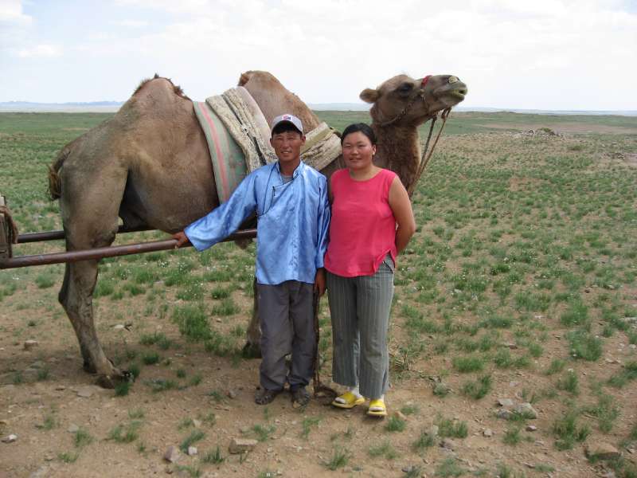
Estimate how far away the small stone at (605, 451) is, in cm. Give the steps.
Edge pixels: (584, 452), (620, 452)
Physical size ≈ 26.3 cm
Size in the image = 620 - 584 = 36 px
Focal length ≈ 540 px
Distance = focal length × physical size / size in the image = 540 × 26.3 / 36 = 394.5 cm
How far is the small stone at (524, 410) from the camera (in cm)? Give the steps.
Edge pixels: (515, 411), (536, 411)
Physical size ≈ 18.2 cm
Size in the image = 536 - 515 = 21 px
Distance = focal length × physical size / size in the image = 540 × 18.2 / 21 = 468.0 cm
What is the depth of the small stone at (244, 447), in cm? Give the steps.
Edge pixels: (228, 445), (256, 445)
Physical size ≈ 19.9 cm
Size in the image = 256 - 228 = 28 px
Distance = focal length × physical size / size in the image = 540 × 19.9 / 28 = 383.8 cm
